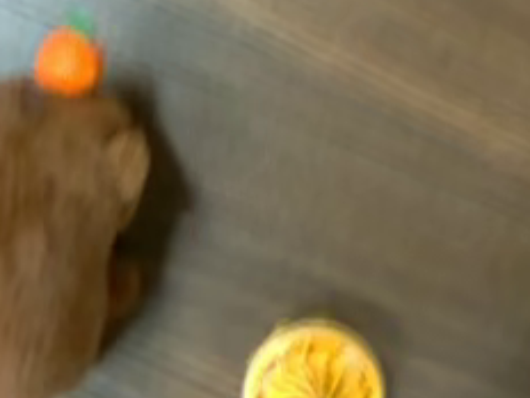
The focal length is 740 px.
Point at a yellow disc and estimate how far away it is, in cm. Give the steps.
Pixel: (314, 378)
Edges: (243, 394), (382, 394)
Size in pixels = 382 - 243 = 139 px
Real size ≈ 5.1 cm
Distance = focal length · real size / size in pixels = 740 · 5.1 / 139 = 27.2 cm
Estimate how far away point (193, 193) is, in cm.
28.3
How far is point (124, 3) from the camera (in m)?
0.28
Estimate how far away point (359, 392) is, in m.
0.27
